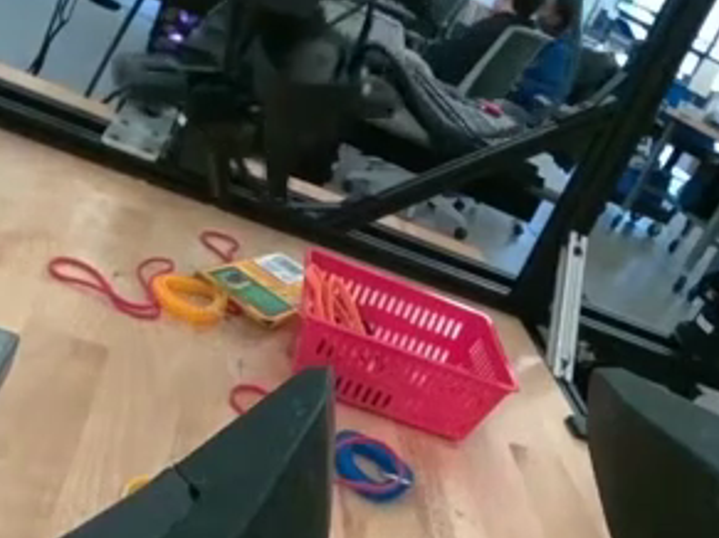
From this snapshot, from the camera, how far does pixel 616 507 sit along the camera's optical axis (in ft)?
0.312

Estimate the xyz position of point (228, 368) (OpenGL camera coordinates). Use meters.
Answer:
(-0.082, -0.063, -0.510)

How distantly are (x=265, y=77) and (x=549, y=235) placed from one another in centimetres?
42.1

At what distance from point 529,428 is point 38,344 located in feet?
1.166

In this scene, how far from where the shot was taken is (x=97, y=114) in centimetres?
78.2

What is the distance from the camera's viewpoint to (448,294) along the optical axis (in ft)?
2.608

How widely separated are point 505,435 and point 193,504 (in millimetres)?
539

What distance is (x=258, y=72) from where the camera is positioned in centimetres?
46.5

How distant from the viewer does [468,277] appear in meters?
0.812

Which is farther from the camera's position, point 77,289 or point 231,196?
point 231,196

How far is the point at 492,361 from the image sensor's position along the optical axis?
570mm

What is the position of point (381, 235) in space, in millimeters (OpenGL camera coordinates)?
(24, 34, -817)

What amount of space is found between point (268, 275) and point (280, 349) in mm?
88

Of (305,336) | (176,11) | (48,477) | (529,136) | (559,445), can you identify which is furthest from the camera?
(176,11)

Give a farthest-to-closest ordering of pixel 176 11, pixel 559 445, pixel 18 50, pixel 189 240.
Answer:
1. pixel 18 50
2. pixel 176 11
3. pixel 189 240
4. pixel 559 445

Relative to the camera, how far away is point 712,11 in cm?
70.8

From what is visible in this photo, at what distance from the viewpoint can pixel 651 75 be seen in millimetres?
725

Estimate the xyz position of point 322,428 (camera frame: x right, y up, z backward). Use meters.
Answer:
(-0.004, -0.018, -0.090)

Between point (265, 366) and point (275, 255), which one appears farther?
point (275, 255)

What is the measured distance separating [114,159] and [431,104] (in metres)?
0.562

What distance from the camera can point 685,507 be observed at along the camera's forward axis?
0.256 ft

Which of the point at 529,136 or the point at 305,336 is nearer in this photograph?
the point at 305,336

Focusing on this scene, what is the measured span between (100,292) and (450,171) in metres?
0.349
